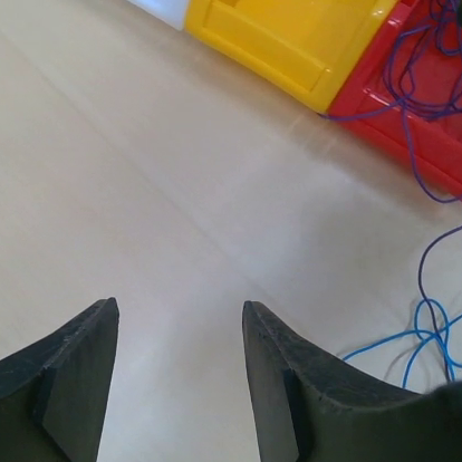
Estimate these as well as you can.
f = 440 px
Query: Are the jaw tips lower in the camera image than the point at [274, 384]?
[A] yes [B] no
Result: [B]
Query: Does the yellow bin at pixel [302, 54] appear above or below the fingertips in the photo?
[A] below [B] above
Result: [B]
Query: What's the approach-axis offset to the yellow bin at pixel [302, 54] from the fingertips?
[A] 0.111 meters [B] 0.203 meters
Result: [B]
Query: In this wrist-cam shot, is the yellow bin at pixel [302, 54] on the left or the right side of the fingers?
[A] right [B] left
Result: [A]
